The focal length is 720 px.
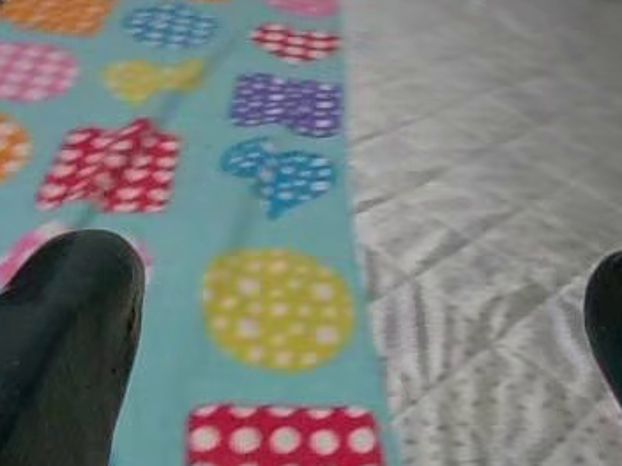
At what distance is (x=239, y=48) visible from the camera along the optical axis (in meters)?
0.950

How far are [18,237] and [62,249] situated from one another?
1.828 ft

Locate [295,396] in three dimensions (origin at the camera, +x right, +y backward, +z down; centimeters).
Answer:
(-1.1, -52.6, 11.9)

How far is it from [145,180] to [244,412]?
10.99 inches

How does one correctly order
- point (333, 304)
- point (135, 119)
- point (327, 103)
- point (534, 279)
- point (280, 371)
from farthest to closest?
point (327, 103)
point (135, 119)
point (534, 279)
point (333, 304)
point (280, 371)

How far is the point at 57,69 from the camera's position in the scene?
826mm

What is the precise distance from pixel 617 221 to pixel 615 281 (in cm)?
75.0

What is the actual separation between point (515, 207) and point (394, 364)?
28.7 centimetres

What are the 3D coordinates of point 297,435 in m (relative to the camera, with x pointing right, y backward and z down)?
(-0.009, -0.501, 0.140)

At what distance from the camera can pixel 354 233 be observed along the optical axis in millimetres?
689

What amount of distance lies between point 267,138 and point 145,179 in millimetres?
155

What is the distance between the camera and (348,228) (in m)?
0.693

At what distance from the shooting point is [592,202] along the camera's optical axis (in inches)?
31.91

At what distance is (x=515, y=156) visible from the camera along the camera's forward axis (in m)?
0.861

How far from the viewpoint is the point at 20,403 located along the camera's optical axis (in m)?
0.064

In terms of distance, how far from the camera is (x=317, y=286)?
62.0 cm

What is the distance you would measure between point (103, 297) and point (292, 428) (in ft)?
1.439

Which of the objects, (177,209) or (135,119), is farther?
(135,119)

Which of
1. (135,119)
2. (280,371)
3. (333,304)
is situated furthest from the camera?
(135,119)

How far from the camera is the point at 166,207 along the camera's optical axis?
0.668 m

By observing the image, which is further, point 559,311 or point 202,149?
point 202,149

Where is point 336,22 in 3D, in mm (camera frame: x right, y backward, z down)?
(39, -1074, -315)

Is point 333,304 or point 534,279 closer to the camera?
point 333,304
